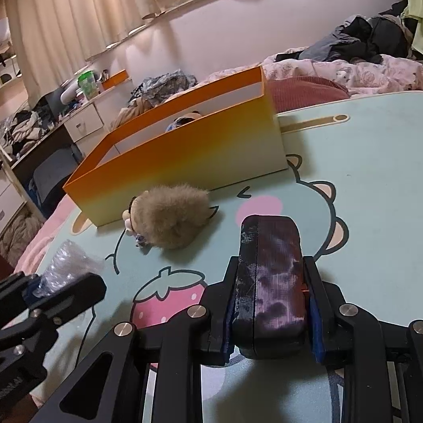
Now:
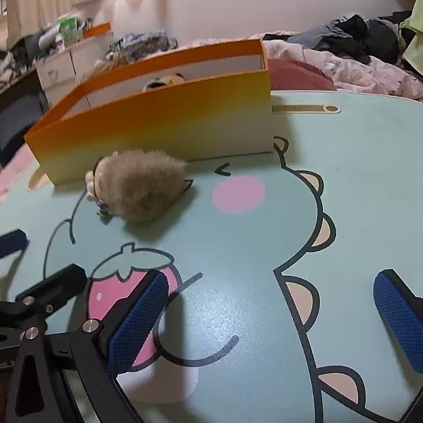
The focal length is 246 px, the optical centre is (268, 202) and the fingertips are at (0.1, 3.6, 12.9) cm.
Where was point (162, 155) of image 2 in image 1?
[185, 187]
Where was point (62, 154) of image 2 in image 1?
[100, 199]
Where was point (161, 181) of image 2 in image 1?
[186, 209]
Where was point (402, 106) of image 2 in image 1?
[409, 100]
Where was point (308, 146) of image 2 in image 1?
[321, 158]
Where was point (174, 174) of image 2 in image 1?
[198, 202]
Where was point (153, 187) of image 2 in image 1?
[179, 215]
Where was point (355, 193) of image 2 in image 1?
[367, 197]
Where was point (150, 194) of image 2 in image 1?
[178, 222]
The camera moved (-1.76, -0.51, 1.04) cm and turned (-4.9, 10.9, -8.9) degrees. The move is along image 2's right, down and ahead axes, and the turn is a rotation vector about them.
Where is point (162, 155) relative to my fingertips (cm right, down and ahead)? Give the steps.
Same point in image 1: (185, 187)
Lens distortion: too large to triangulate
Depth by eye ≈ 13.6 cm
Right of the camera ≈ -6.4 cm
Down from the camera ≈ -2.8 cm
Offset = (right, down, depth) - fingertips = (-6.4, -2.8, 13.6) - (0.1, 3.6, 12.9) = (-6.5, -6.4, 0.7) cm
Between the fingers? no
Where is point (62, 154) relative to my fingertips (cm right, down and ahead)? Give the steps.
Same point in image 1: (100, 199)
Lens distortion: too large to triangulate
Depth by eye ≈ 15.2 cm
Right of the camera ≈ -17.7 cm
Down from the camera ≈ -4.1 cm
Offset = (right, down, depth) - fingertips = (-17.7, -4.1, 15.2) - (0.1, 3.6, 12.9) = (-17.8, -7.7, 2.3) cm
Between the fingers? no
